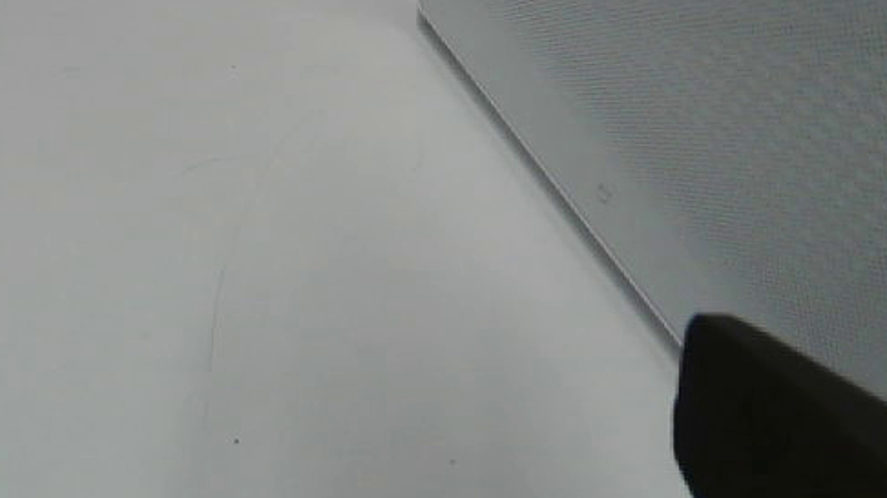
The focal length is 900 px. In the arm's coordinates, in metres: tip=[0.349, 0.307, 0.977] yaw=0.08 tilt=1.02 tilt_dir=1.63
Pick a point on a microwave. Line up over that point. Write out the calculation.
Microwave: pixel (694, 64)
Going straight down, the gripper lands: below the picture
Error right in the picture: about 0.155 m
Error up in the picture: about 0.207 m
Picture right, in the arm's axes = (cos(yaw), sin(yaw)) = (cos(0.08), sin(0.08)) = (0.997, 0.080)
Picture up, in the arm's axes = (-sin(yaw), cos(yaw)) = (-0.080, 0.997)
Move = error right * picture right + error up * picture up = 0.155 * (0.997, 0.080) + 0.207 * (-0.080, 0.997) = (0.138, 0.219) m
Goal = tip + move = (0.349, 0.307) + (0.138, 0.219) = (0.487, 0.526) m
Distance to move = sqrt(0.138^2 + 0.219^2) = 0.259 m
Lined up already (within 0.02 m)? 0.259 >= 0.02, so no
